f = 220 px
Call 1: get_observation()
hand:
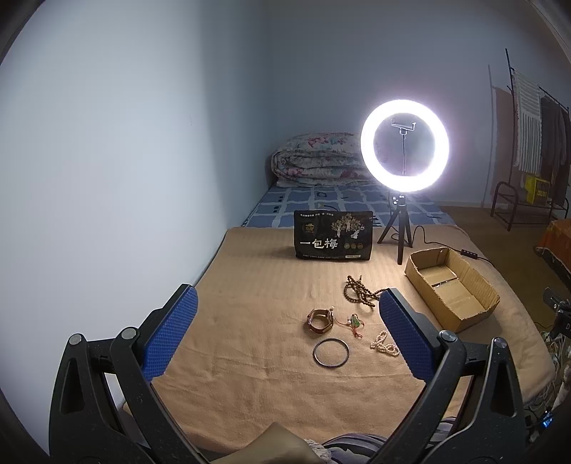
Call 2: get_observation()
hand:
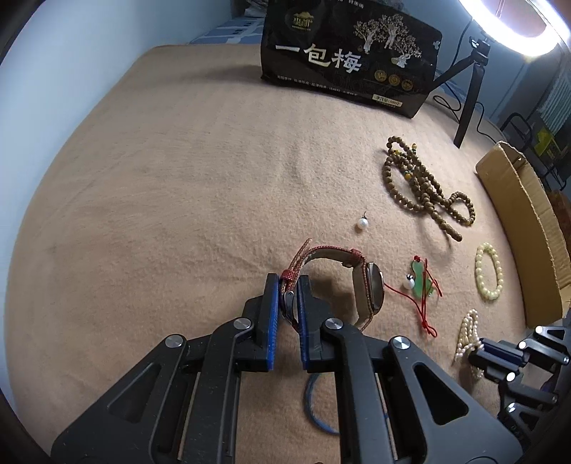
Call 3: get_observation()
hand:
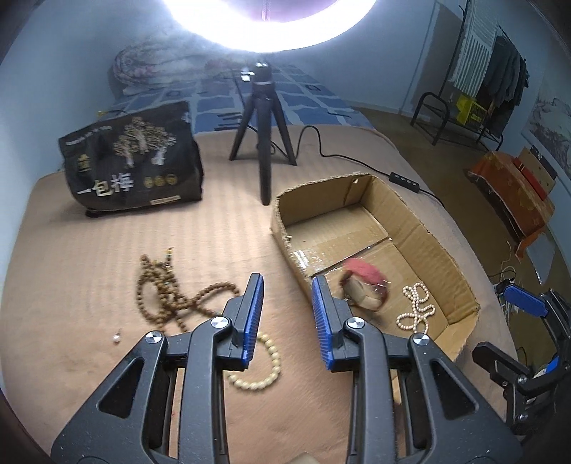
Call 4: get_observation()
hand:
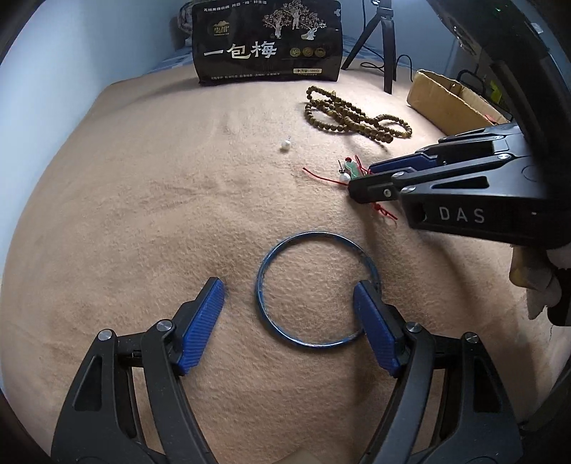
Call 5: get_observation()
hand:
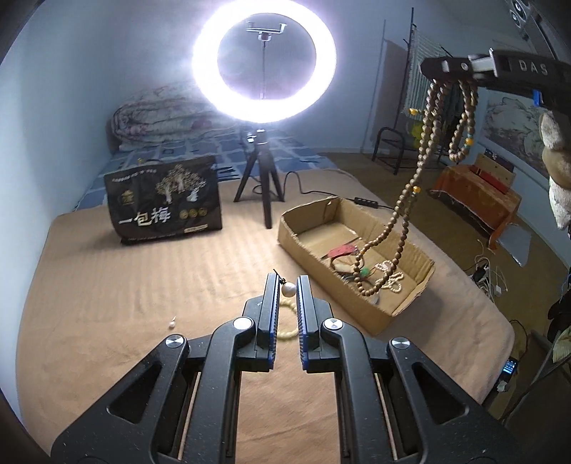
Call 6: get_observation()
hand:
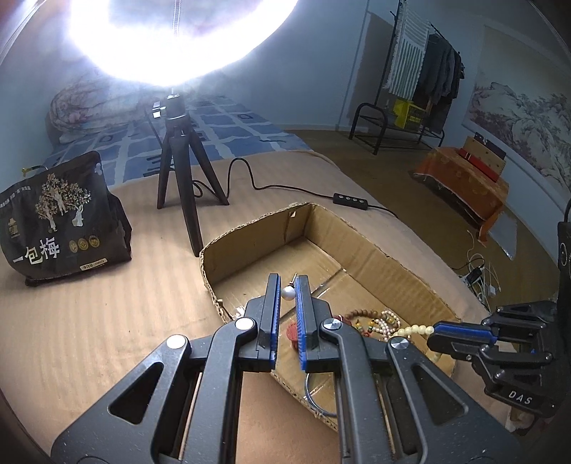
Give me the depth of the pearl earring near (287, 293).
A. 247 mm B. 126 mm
B
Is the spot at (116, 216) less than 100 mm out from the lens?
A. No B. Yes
A
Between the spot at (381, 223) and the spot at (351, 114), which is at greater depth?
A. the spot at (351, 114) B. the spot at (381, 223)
A
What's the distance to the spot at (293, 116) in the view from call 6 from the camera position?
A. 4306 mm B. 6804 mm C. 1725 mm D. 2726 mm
C
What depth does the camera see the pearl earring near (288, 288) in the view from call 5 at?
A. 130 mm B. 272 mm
A
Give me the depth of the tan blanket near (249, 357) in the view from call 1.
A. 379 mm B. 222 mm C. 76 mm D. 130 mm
A
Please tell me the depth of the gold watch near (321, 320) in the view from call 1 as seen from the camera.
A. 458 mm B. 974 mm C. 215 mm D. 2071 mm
A
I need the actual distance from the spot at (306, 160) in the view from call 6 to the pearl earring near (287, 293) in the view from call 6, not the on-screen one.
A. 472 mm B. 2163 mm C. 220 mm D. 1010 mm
A
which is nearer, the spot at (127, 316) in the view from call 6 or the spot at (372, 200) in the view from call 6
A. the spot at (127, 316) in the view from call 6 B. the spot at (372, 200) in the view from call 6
A
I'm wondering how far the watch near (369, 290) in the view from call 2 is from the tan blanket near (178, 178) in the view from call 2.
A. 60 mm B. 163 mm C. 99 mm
B
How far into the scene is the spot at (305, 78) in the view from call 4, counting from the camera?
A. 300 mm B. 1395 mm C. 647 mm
A
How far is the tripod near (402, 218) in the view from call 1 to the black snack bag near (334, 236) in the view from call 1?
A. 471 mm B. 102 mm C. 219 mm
C
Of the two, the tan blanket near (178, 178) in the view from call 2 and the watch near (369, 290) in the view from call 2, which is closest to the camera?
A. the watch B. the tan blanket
A
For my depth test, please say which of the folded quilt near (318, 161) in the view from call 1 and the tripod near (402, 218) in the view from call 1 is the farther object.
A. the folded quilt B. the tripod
A
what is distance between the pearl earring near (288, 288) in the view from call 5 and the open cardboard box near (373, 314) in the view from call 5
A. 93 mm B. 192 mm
B
